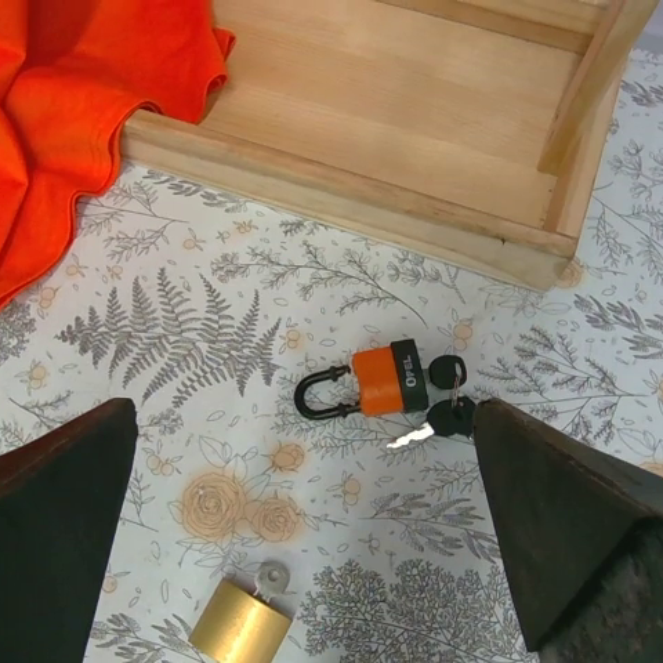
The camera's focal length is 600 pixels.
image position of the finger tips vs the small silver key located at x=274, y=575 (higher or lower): higher
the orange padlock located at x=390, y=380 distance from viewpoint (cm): 37.9
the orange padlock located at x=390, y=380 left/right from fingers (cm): right 5.3
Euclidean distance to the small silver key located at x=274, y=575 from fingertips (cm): 24.7
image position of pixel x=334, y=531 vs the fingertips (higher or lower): lower
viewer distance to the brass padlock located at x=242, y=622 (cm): 33.3
